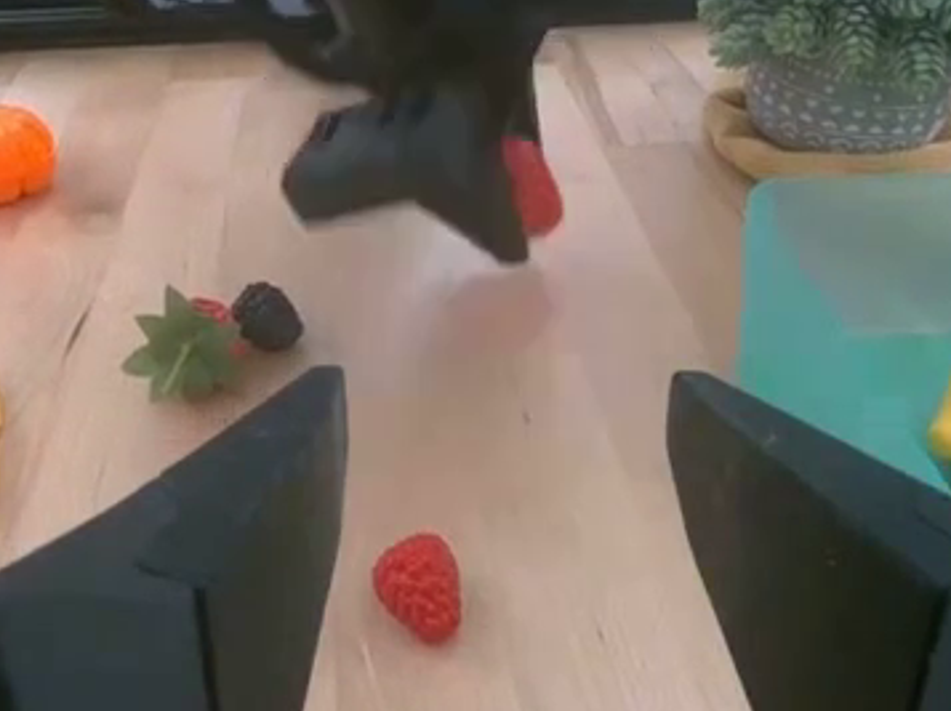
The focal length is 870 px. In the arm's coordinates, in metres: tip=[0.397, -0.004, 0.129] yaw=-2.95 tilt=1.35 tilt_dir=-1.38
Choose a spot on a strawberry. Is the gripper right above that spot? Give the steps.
Strawberry: at (531, 190)
Where the gripper would land: below the image
Gap right in the image ≈ 0.024 m
Gap up in the image ≈ 0.211 m
Image right, in the arm's axes = (cos(yaw), sin(yaw)) = (cos(-2.95), sin(-2.95)) = (-0.982, -0.190)
Image up, in the arm's axes = (-sin(yaw), cos(yaw)) = (0.190, -0.982)
Move = gap right * image right + gap up * image up = 0.024 * (-0.982, -0.190) + 0.211 * (0.190, -0.982) = (0.017, -0.212) m
Target = tip + move = (0.397, -0.004) + (0.017, -0.212) = (0.414, -0.216) m
Distance to move = sqrt(0.017^2 + (-0.212)^2) = 0.213 m
Lined up (within 0.02 m)? 0.213 >= 0.02, so no
